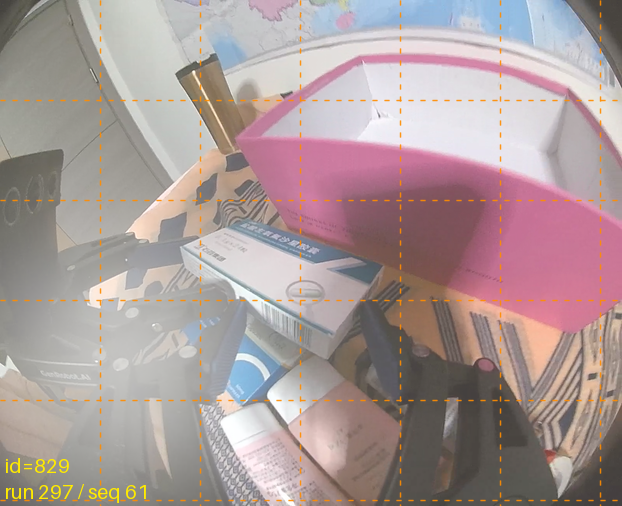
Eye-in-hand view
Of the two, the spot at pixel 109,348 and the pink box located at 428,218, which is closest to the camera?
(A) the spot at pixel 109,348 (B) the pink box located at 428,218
A
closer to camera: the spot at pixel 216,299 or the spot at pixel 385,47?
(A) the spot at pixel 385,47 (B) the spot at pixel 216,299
B
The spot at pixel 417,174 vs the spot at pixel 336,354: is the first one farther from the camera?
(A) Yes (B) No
B
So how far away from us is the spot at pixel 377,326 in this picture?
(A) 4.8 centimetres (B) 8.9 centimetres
B
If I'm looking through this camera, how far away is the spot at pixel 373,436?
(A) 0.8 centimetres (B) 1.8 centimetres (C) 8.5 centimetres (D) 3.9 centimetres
C
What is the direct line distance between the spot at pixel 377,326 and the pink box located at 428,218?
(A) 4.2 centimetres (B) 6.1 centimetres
B
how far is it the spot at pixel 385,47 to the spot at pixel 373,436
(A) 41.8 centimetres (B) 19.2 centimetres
A
